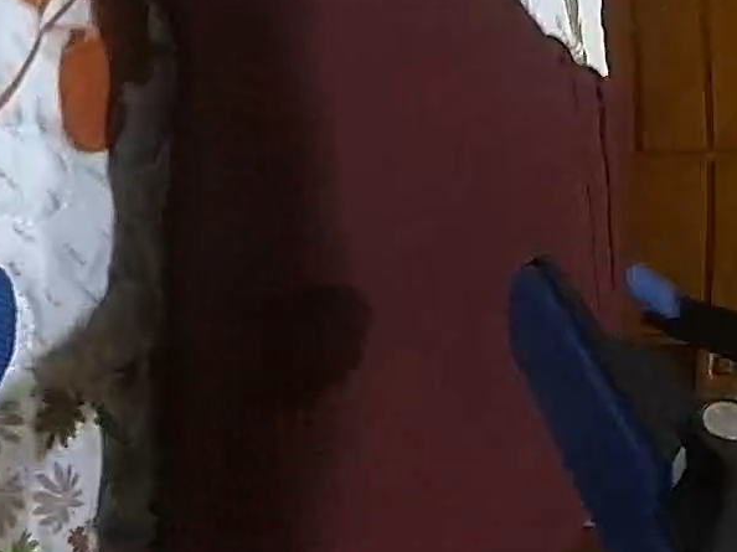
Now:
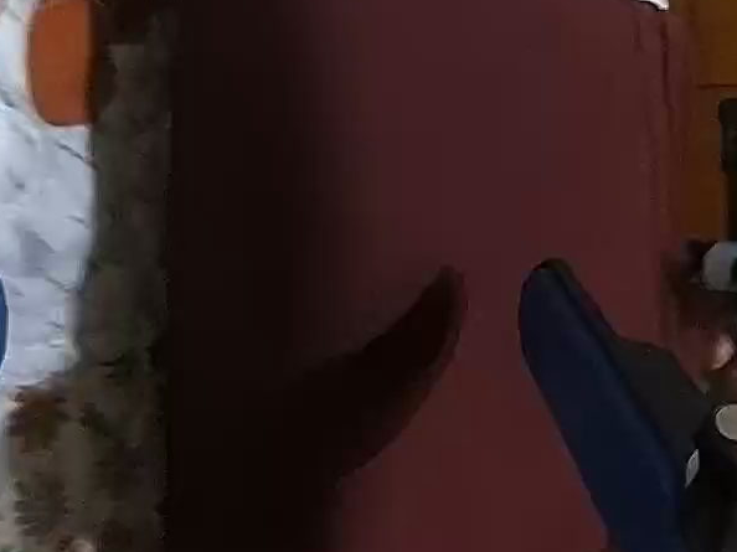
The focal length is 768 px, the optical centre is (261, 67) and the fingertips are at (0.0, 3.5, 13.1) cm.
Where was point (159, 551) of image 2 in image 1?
[150, 551]
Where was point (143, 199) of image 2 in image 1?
[147, 221]
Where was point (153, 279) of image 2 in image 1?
[153, 293]
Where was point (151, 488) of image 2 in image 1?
[146, 489]
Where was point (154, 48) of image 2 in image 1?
[156, 90]
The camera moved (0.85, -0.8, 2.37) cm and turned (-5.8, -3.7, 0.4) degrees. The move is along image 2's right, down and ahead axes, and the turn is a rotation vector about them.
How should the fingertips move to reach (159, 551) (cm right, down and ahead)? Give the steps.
Match in image 1: (150, 551)
Lens distortion: large, but it mostly cancels out here
Without the rotation = (150, 551) rotated by (5.8, 3.7, -0.4) degrees = (208, 446)
Parallax in y = 446 - 551 = -105 px
Pixels from centre = 446 - 67 = 379 px
Depth = (focal length * move down - pixels from centre * move ahead) / parallax = (768 * (-0.8) - 379 * 2.37) / (-105) = (-614.4 - 898.23) / (-105) = -1512.63 / (-105) = 14.4 cm
Right of the camera ≈ -2.3 cm
Down from the camera ≈ 10.7 cm
From the fingertips = (right, down, depth) - fingertips = (-2.3, 10.7, 14.4) - (0.0, 3.5, 13.1) = (-2.3, 7.2, 1.3) cm
Between the fingers? no
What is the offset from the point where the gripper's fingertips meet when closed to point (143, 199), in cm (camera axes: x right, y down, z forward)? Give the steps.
Match in image 1: (147, 221)
Lens distortion: small
Without the rotation = (147, 221) rotated by (5.8, 3.7, -0.4) degrees = (199, 141)
Parallax in y = 141 - 199 = -58 px
Pixels from centre = 141 - 67 = 74 px
Depth = (focal length * move down - pixels from centre * move ahead) / parallax = (768 * (-0.8) - 74 * 2.37) / (-58) = (-614.4 - 175.38) / (-58) = -789.78 / (-58) = 13.6 cm
Right of the camera = (x - centre x) * depth / focal length = (143 - 261) * 13.6 / 768 = -2.1 cm
Down from the camera = (y - centre y) * depth / focal length = (199 - 67) * 13.6 / 768 = 2.3 cm
From the fingertips = (right, down, depth) - fingertips = (-2.1, 2.3, 13.6) - (0.0, 3.5, 13.1) = (-2.1, -1.2, 0.5) cm
Between the fingers? maybe
